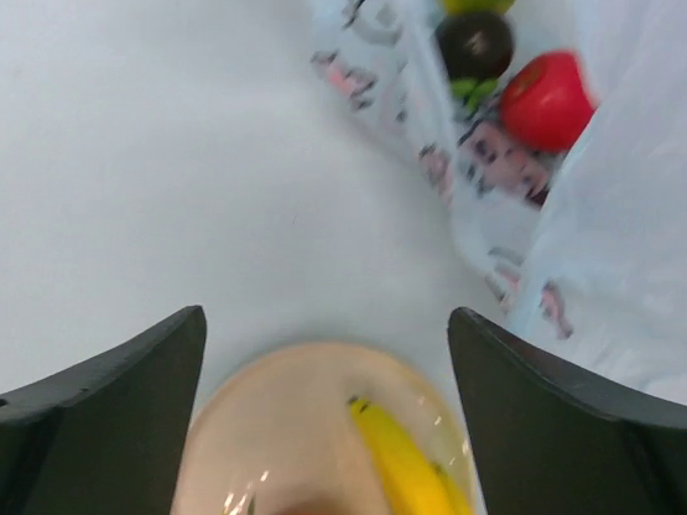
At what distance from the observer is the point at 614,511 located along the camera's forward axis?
0.220 ft

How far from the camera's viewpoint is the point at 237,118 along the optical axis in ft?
1.203

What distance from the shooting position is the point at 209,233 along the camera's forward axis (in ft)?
1.122

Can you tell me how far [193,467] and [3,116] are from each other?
0.265m

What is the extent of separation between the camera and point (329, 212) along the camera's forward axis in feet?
1.216

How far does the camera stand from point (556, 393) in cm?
8.4

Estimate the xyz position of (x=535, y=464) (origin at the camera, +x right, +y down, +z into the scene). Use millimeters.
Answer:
(35, 38, 90)

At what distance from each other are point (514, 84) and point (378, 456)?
0.308 metres

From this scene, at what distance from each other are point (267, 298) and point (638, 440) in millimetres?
297

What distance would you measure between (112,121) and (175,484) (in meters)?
0.292

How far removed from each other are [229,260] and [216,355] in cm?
6.6

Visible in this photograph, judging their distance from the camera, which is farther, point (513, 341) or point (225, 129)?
point (225, 129)

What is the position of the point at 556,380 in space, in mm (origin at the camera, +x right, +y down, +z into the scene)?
(39, 22, 90)

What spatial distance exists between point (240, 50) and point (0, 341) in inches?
10.49

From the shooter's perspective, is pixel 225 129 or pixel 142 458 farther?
pixel 225 129

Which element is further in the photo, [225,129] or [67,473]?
[225,129]

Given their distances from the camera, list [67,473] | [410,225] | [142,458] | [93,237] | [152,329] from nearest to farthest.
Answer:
[67,473], [142,458], [152,329], [93,237], [410,225]

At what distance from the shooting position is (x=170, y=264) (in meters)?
0.330

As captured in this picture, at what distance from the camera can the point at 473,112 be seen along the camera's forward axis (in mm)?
421

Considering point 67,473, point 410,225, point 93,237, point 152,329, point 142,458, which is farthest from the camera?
point 410,225

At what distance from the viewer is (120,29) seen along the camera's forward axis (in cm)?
35.5

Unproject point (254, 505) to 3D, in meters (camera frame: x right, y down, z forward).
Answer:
(-0.057, 0.158, 0.307)

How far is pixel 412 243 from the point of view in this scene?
38.3 cm
